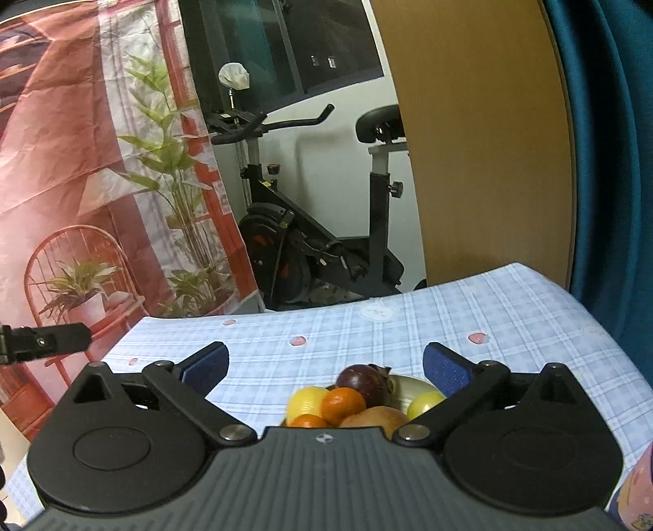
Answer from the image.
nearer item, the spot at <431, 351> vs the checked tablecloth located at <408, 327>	the spot at <431, 351>
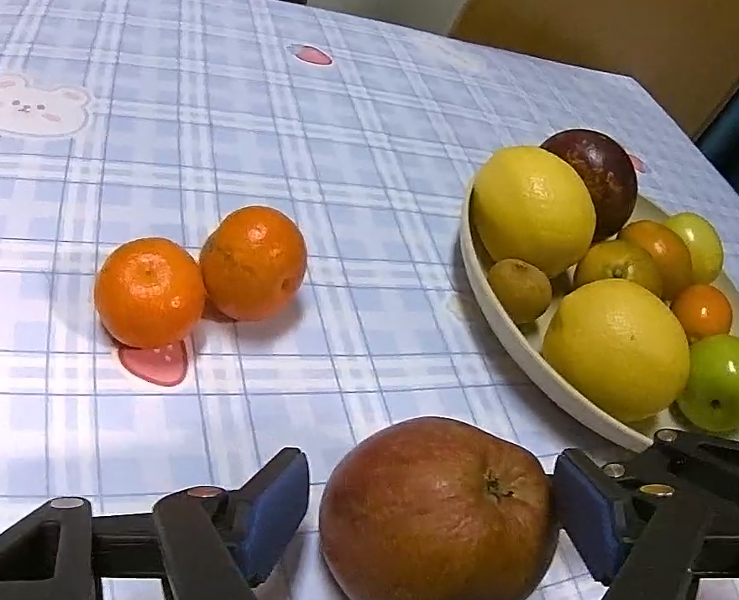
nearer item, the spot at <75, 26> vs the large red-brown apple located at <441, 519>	the large red-brown apple located at <441, 519>
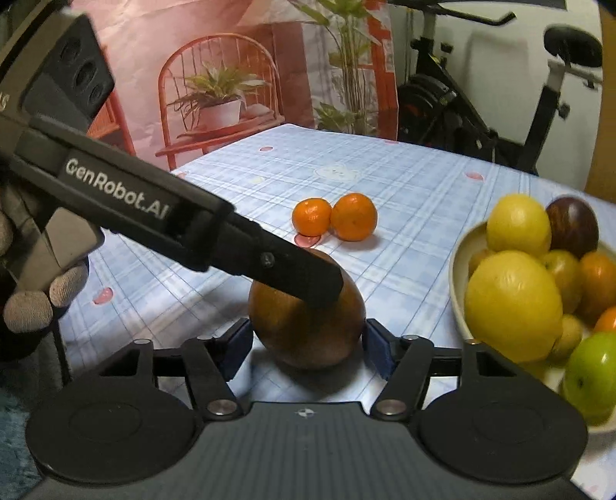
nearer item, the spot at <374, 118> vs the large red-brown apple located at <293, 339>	the large red-brown apple located at <293, 339>
